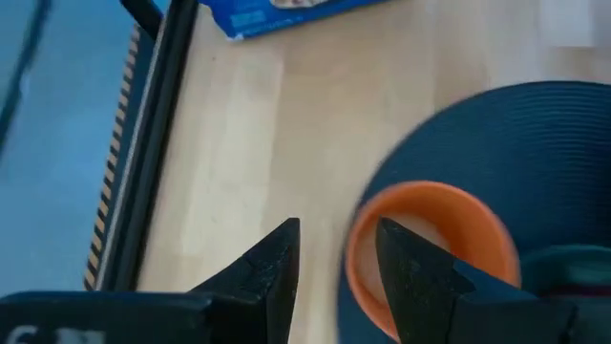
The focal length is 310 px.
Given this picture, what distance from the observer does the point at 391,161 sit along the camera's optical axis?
26.6 cm

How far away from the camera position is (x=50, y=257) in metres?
1.127

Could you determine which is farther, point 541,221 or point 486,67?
point 486,67

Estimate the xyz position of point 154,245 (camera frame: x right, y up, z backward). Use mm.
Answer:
(-135, -61, -269)

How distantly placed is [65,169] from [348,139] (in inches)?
53.96

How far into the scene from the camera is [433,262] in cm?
7.2

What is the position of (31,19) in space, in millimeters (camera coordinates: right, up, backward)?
(-1292, 728, -1433)

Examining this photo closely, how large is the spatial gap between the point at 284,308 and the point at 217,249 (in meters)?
0.203

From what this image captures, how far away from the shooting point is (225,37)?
31.4cm

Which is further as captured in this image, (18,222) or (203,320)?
(18,222)

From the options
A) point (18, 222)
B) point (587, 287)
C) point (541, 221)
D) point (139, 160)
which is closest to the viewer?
point (587, 287)

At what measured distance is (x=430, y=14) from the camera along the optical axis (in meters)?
0.301

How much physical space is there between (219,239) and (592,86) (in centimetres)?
34.7

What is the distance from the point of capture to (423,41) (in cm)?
29.4

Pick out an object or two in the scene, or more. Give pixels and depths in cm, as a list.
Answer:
- cup (479,231): 18.5 cm

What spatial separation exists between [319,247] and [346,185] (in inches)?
2.23

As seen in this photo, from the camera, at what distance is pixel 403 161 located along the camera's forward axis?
0.867ft

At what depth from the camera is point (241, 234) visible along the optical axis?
0.265m
